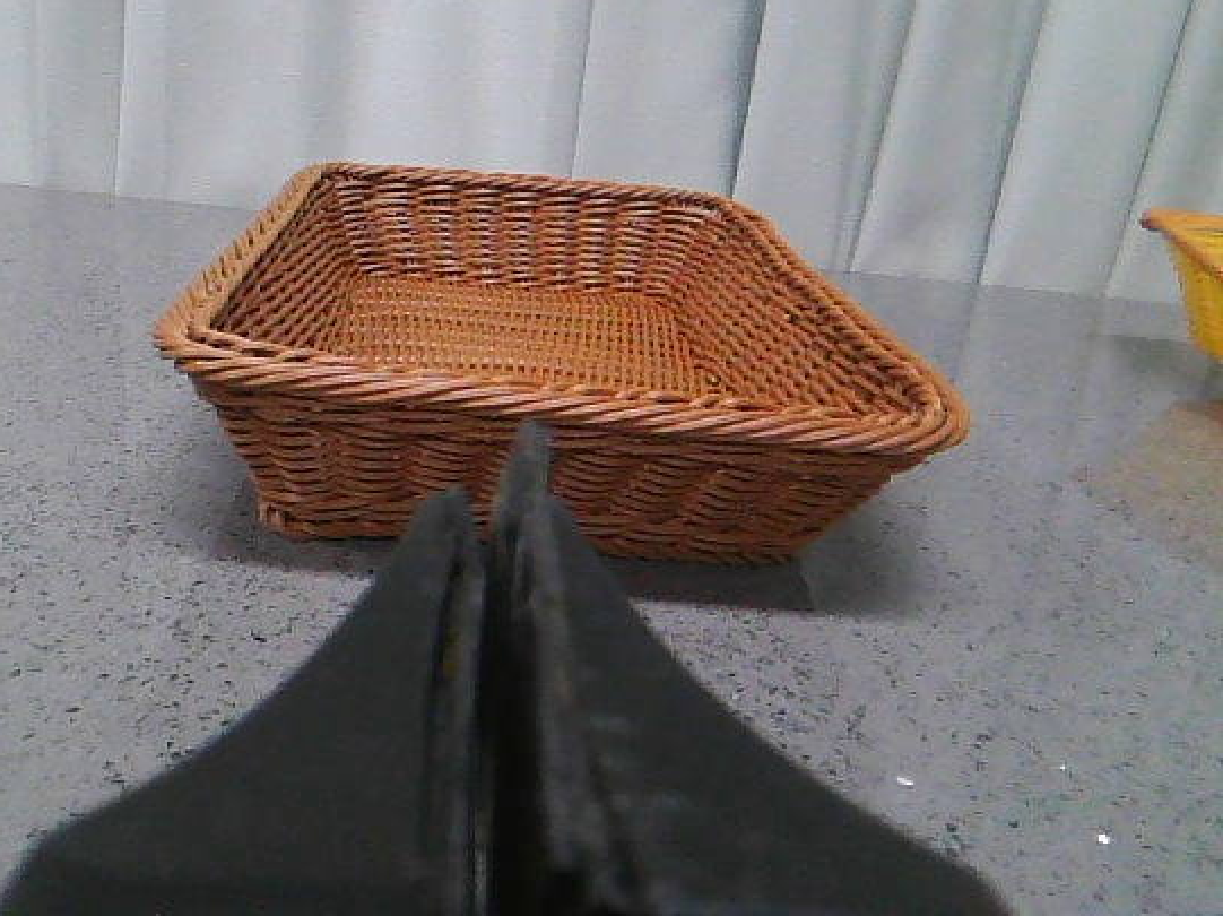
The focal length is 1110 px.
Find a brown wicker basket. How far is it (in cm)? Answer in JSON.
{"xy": [557, 340], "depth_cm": 53.9}
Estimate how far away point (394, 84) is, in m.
0.764
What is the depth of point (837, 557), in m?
0.376
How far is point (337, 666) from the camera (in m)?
0.079
